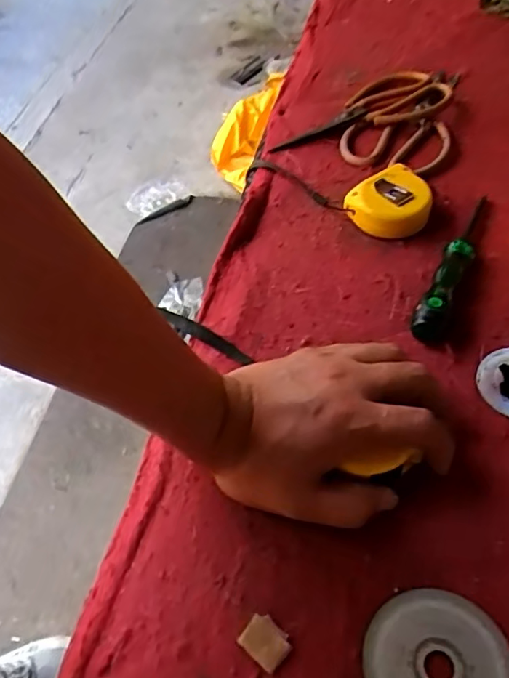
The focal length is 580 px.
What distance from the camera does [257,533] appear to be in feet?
1.198

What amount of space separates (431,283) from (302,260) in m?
0.116

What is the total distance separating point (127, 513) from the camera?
382 millimetres

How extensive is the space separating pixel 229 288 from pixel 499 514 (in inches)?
10.52

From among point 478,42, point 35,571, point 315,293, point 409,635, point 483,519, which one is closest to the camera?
point 409,635

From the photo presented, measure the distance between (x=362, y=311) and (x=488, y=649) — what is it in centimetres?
24.7

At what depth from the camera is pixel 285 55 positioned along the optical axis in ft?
6.798

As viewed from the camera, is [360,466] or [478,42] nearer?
[360,466]

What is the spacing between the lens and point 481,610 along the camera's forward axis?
1.080 ft

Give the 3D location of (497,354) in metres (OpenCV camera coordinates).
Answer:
(0.163, 0.011, 0.391)

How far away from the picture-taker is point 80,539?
121.7 cm

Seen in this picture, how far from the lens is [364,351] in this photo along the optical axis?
0.388 meters

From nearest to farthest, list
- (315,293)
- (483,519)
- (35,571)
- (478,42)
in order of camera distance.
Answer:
(483,519)
(315,293)
(478,42)
(35,571)

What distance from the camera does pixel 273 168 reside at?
1.923 ft

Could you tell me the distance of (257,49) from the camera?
87.74 inches

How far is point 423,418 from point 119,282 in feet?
0.640

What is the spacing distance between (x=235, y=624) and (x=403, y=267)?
0.308 m

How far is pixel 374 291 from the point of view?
19.13 inches

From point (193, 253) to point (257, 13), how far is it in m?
1.319

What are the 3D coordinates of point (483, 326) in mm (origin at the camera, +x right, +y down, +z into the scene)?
(180, -10, 458)

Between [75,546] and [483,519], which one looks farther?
[75,546]

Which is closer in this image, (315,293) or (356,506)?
(356,506)

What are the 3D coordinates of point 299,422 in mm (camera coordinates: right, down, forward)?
(27, 50, 351)
